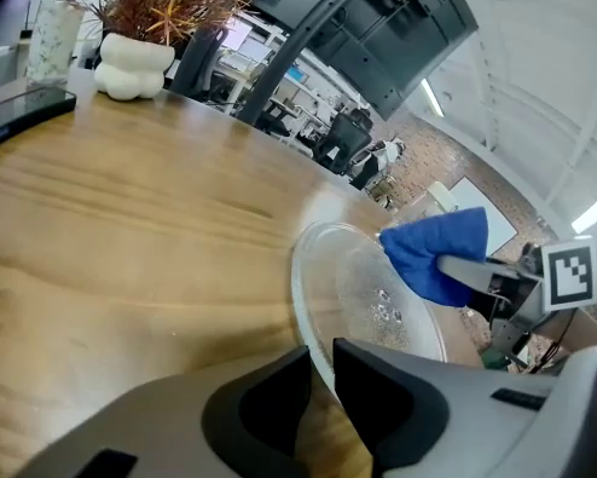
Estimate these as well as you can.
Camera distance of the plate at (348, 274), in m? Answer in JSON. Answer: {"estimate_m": 0.179}
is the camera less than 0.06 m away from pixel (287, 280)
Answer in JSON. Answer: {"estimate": false}
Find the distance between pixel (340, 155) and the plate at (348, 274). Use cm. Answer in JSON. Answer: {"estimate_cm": 231.4}
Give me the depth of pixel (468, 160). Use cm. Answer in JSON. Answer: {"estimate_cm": 262.9}
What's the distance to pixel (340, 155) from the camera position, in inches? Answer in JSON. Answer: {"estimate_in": 85.3}
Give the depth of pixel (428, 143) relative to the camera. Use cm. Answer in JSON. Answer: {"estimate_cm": 327.1}
